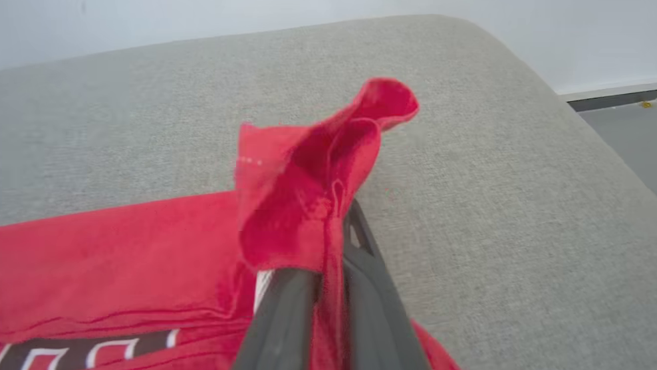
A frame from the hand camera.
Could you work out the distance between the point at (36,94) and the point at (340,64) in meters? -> 0.295
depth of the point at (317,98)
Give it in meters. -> 0.272
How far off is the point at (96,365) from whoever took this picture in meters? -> 0.140
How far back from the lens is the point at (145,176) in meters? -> 0.223
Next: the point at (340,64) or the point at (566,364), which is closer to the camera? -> point at (566,364)
